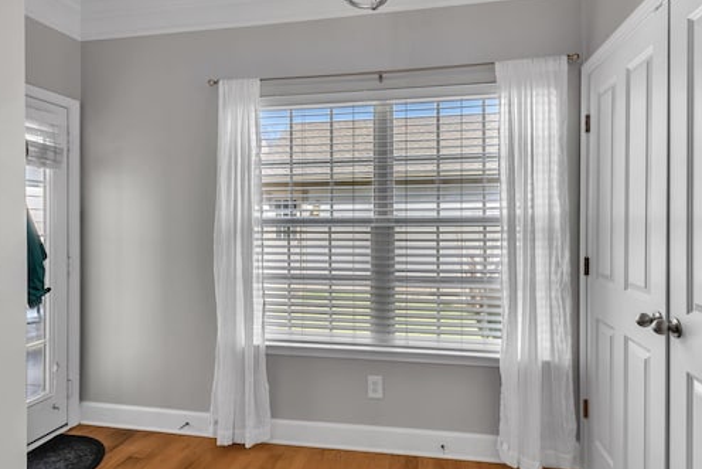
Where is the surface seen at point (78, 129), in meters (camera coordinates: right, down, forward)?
(-1.78, -0.69, 3.01)

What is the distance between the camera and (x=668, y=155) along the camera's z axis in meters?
1.52

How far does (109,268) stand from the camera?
3028 millimetres

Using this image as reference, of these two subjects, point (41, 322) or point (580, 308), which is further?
point (41, 322)

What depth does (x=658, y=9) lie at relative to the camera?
1581mm

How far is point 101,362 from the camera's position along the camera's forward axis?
10.0 ft

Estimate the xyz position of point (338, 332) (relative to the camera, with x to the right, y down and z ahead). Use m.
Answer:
(-0.07, 0.58, 2.73)

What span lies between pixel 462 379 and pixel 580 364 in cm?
63

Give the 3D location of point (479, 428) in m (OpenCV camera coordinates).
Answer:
(0.72, 1.09, 2.55)

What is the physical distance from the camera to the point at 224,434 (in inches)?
107

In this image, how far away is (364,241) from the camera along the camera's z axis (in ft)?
8.80

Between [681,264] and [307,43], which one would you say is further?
[307,43]

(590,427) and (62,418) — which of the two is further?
(62,418)

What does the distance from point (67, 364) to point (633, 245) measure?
3291mm

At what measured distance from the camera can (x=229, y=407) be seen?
8.91 ft

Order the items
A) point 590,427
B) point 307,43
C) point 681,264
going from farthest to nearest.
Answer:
point 307,43
point 590,427
point 681,264

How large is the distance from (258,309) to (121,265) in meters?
1.03

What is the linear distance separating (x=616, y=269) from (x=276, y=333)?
6.18 feet

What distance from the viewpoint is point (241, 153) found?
2.67 meters

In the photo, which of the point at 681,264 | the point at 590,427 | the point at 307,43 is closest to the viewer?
the point at 681,264

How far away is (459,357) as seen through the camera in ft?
8.30

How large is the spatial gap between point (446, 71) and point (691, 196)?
4.88 ft

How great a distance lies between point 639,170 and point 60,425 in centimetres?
353
